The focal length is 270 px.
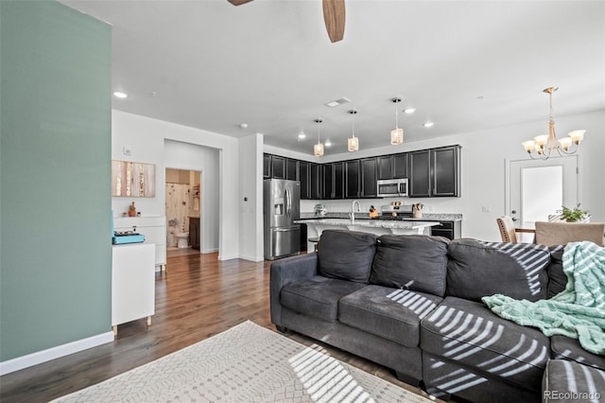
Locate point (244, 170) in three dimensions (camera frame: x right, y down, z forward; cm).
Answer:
(-129, -68, 595)

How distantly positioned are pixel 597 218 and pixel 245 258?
6.34m

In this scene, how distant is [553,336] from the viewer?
4.68 ft

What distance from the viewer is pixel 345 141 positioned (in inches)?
252

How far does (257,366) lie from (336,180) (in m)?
5.98

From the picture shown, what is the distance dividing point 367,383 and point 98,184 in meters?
2.58

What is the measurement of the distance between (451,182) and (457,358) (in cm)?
482

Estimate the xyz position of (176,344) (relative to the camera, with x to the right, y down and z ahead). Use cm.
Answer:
(-107, 121, 227)

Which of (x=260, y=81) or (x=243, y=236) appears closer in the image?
(x=260, y=81)

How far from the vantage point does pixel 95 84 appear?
231 cm

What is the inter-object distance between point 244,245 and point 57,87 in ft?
14.3

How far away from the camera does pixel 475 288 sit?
6.70 feet

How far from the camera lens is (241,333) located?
244cm

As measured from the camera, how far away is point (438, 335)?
62.6 inches

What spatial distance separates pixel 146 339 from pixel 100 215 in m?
1.16

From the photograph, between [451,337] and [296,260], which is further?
[296,260]

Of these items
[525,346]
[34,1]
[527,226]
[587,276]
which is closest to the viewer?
[525,346]

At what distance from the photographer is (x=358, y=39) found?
2.44 meters

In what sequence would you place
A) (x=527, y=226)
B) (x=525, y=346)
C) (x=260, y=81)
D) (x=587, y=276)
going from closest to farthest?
(x=525, y=346)
(x=587, y=276)
(x=260, y=81)
(x=527, y=226)

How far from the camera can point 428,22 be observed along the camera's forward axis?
2.24m

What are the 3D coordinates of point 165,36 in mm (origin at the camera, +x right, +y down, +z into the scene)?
(-1238, -1496, 2434)

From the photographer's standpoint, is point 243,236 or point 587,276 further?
point 243,236

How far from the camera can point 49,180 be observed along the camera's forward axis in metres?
2.06
